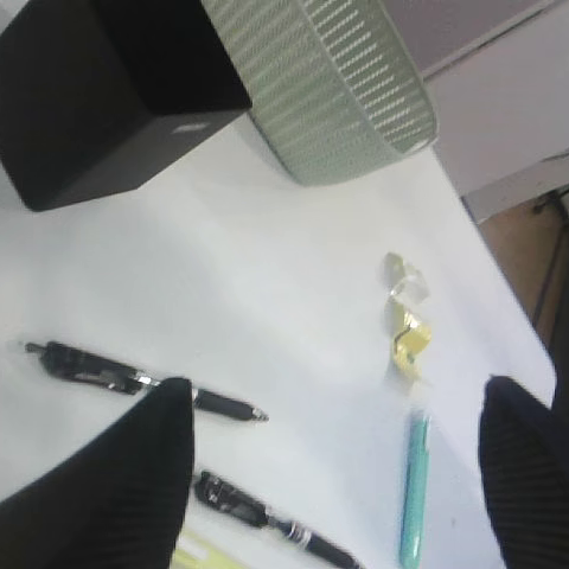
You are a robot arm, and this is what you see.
1. fingertips to the black pen at x=70, y=364 under 10 cm? Write 1 for yes and 0 for no.
0
